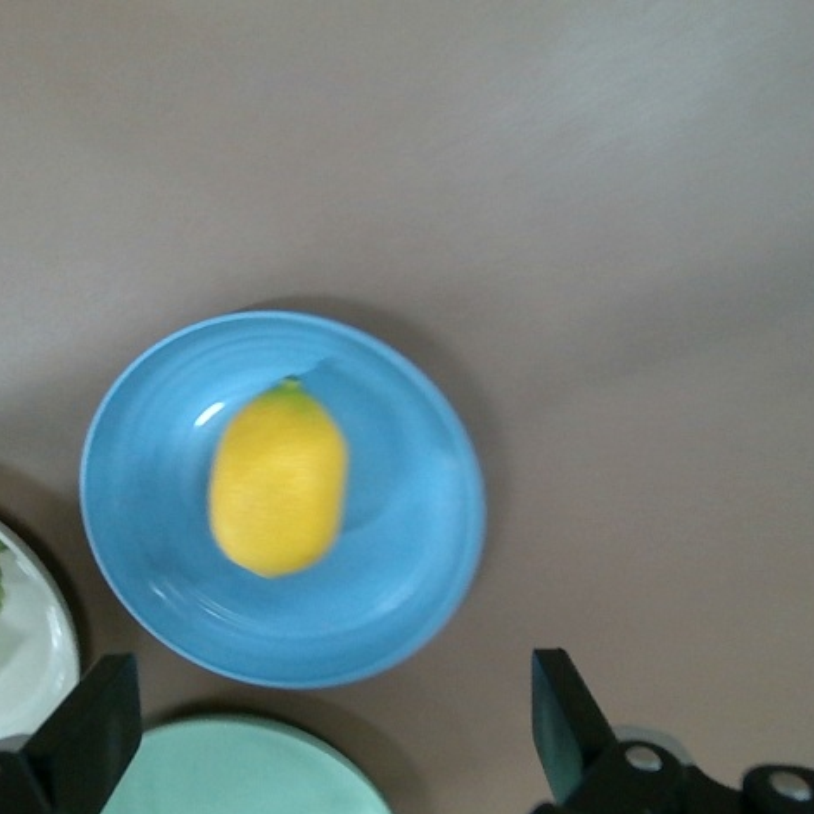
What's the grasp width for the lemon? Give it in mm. 61 mm
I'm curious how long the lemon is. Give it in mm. 94 mm
